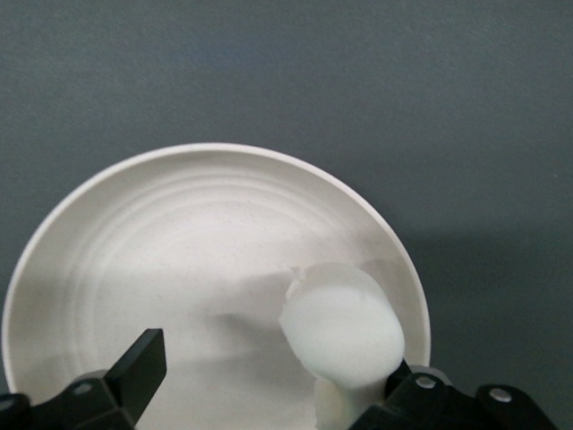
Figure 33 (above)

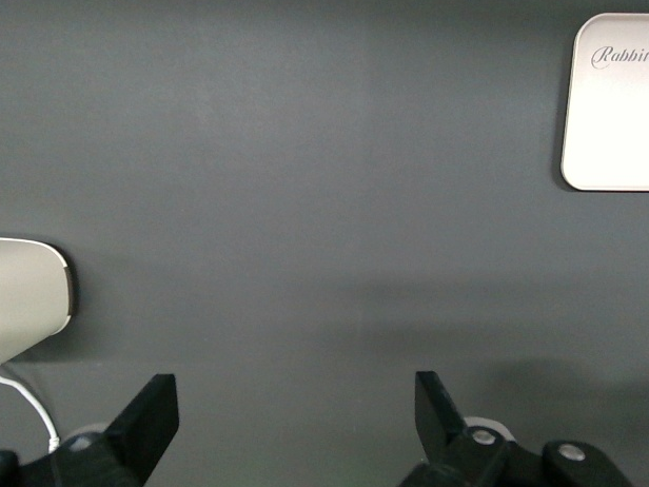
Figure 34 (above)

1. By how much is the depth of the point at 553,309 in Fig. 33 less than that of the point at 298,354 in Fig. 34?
16.0 inches
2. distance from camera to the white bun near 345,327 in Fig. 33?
4.6 inches
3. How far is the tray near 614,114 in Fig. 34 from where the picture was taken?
21.4 inches
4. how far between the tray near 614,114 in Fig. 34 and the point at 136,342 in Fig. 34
29.1 inches
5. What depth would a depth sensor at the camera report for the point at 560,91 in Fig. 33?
6.8 inches
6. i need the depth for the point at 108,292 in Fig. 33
7.1 inches
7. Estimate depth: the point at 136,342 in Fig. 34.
23.4 inches
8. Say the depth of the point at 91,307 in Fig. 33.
7.1 inches
